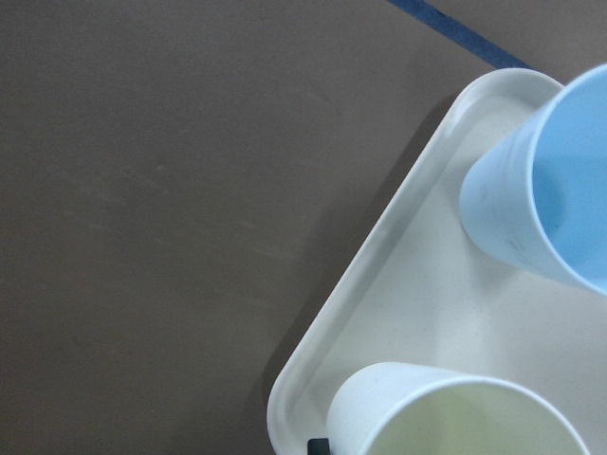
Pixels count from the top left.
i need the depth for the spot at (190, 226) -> ~21.5 centimeters
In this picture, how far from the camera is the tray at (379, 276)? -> ~21.5 centimeters
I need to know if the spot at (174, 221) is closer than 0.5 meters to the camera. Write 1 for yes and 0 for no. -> 1
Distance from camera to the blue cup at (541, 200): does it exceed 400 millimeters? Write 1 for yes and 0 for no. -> 0
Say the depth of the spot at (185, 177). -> ~21.6 centimeters
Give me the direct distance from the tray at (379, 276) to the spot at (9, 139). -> ~19.3 centimeters
